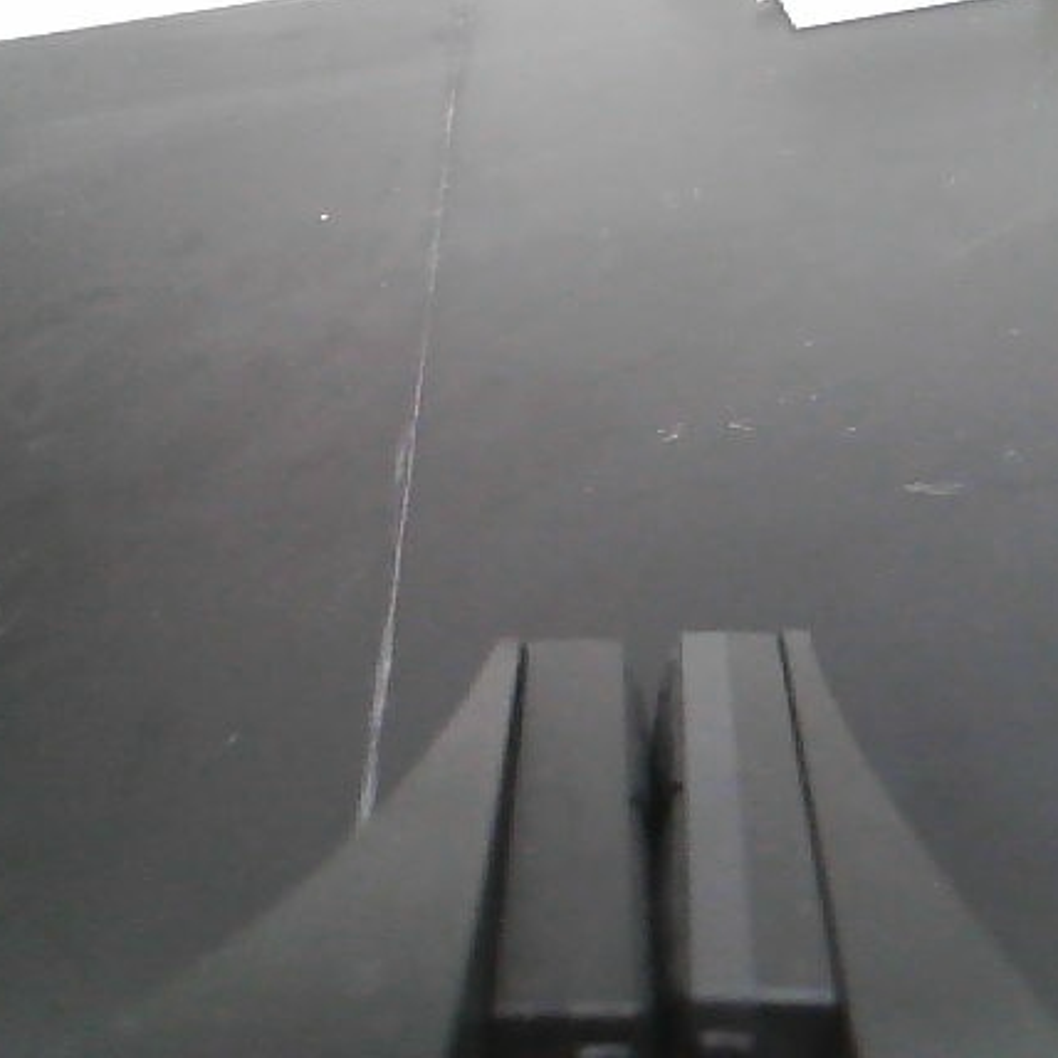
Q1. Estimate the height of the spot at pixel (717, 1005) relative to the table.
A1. It's 5.7 inches up.

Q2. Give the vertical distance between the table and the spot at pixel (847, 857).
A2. It's 5.6 inches up.

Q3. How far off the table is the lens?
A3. It's 8.4 inches up.

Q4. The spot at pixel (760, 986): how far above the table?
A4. It's 5.7 inches up.

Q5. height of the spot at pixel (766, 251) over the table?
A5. Its height is 0.0 inches.

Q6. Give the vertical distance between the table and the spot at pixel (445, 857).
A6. Its height is 5.8 inches.

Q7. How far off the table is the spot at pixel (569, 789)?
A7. Its height is 5.4 inches.

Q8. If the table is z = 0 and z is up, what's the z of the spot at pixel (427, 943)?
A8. Its height is 5.9 inches.

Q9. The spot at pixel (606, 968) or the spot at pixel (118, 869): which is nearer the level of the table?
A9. The spot at pixel (118, 869) is lower.

